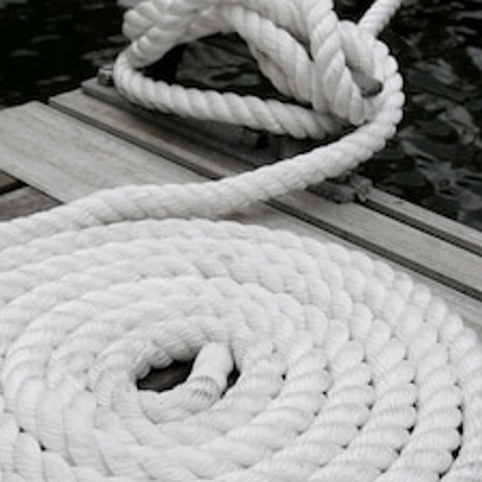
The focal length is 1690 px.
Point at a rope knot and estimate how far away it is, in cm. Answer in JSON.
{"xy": [262, 35], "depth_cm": 150.8}
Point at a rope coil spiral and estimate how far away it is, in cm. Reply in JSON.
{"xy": [204, 459], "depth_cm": 113.7}
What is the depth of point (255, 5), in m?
1.521
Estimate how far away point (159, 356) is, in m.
1.264
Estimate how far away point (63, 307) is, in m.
1.268
